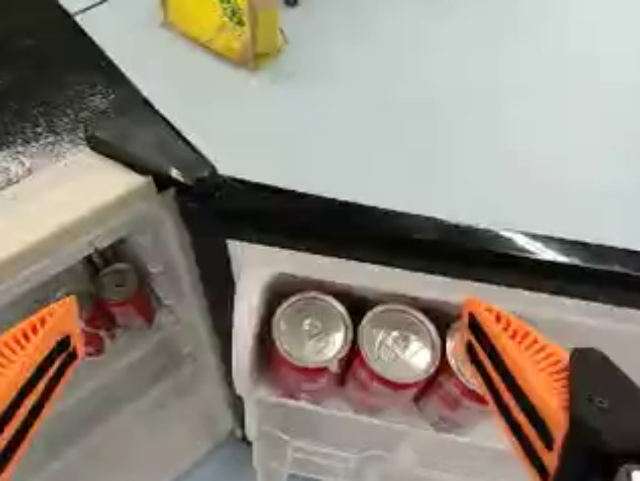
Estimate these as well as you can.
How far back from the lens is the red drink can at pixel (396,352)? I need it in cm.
~31.3 cm
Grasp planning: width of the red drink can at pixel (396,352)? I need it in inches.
~1.9 in
